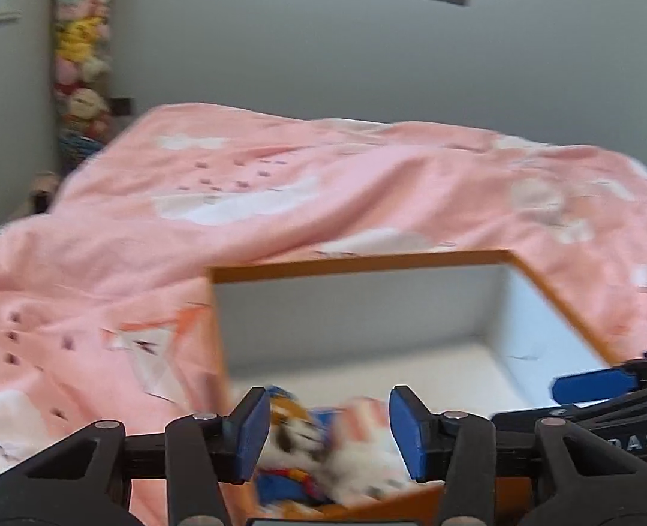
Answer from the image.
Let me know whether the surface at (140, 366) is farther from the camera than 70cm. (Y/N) N
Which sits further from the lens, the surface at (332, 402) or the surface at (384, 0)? the surface at (384, 0)
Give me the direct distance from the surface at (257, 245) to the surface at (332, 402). 19.9cm
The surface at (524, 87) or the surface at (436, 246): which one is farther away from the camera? the surface at (524, 87)
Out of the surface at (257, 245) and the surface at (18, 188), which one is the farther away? the surface at (18, 188)
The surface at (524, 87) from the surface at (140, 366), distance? 218.0cm
